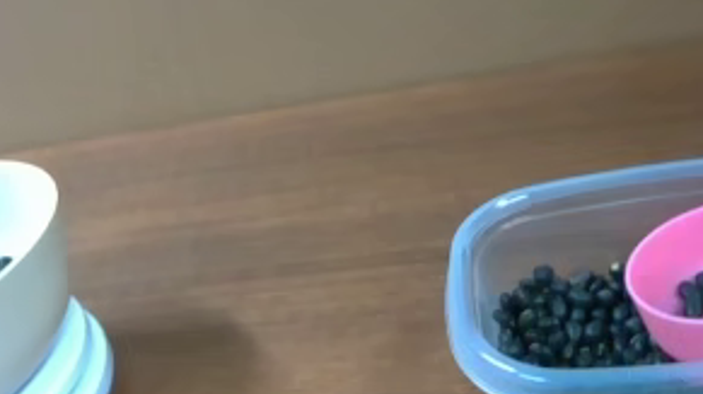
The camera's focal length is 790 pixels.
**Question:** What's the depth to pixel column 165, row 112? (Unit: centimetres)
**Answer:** Approximately 66.6 cm.

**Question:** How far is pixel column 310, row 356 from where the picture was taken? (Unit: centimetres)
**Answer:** Approximately 38.8 cm.

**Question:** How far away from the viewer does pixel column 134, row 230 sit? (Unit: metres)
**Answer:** Approximately 0.526 m.

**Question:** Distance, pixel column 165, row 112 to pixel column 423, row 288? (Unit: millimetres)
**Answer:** Approximately 343 mm.

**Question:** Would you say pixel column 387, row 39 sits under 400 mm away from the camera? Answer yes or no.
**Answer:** No.

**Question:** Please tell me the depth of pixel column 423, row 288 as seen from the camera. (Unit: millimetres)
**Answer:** Approximately 410 mm.

